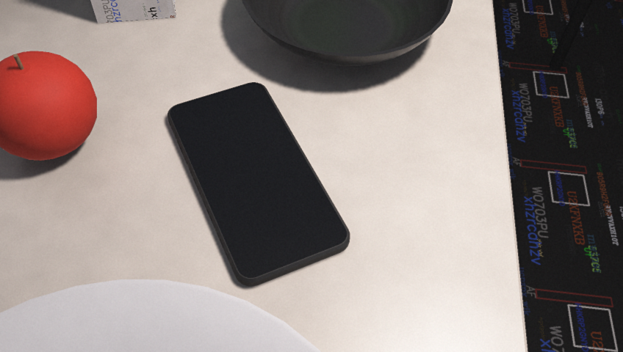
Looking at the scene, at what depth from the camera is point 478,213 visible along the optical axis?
1.270 ft

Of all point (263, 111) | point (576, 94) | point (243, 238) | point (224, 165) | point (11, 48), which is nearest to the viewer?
point (243, 238)

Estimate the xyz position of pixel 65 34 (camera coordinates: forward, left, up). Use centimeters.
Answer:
(48.0, 19.2, 11.1)

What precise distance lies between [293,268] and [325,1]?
25.0 centimetres

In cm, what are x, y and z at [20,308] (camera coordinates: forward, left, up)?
(31.5, 14.9, -6.8)

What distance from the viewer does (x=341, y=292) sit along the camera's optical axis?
35.2cm

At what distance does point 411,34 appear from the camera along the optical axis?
47.0 centimetres

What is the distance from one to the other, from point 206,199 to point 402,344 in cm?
14.6

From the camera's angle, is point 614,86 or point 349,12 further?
point 614,86

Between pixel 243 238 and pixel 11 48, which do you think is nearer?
pixel 243 238

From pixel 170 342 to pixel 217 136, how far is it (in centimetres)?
14.6

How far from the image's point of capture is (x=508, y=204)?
39.2 cm

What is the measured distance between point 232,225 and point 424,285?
11.8 cm

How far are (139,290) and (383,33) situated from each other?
0.910ft

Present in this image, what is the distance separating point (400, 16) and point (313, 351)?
0.294 metres

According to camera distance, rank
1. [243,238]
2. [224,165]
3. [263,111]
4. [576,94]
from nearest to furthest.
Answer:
[243,238], [224,165], [263,111], [576,94]

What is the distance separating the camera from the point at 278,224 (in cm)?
36.9

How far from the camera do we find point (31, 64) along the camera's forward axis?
36.7 centimetres

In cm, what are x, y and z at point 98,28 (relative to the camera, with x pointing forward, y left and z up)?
(48.5, 16.8, 11.7)

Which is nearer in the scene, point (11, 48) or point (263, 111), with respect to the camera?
point (263, 111)

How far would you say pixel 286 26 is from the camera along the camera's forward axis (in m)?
0.483

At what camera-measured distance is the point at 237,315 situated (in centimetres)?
31.8

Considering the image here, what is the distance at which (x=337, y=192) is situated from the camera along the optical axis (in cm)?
39.4
